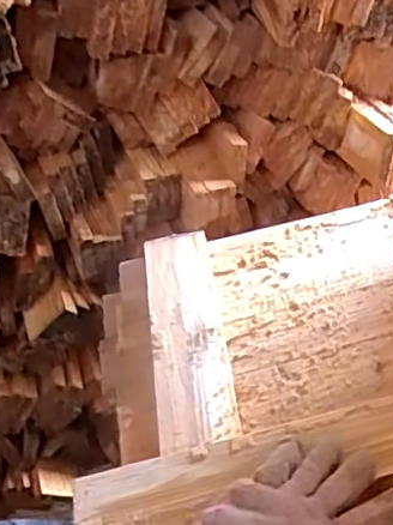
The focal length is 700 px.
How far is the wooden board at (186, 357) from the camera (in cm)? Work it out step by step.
Endpoints: (169, 236), (200, 445)
Real span ~ 21.6 cm
Span in pixels = sqrt((200 - 169)**2 + (445 - 236)**2) = 211 px
Distance from the camera = focal length * real span / span in pixels = 700 * 21.6 / 211 = 71.7 cm
